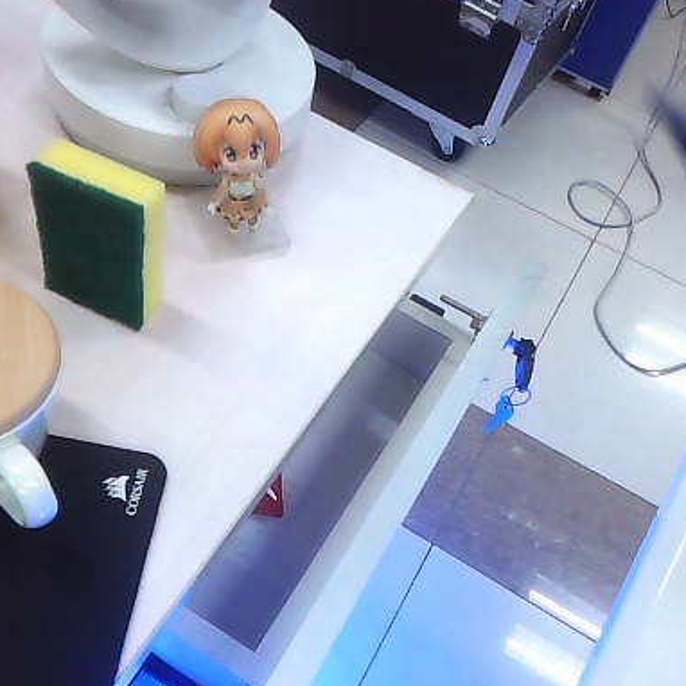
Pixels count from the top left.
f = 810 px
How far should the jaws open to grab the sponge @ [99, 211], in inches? 3.1 in.
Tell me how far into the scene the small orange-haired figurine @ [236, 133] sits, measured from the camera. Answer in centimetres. 51.7 cm.
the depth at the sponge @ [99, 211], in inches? 18.0 in.
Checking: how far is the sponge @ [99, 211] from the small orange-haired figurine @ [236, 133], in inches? 4.4 in.
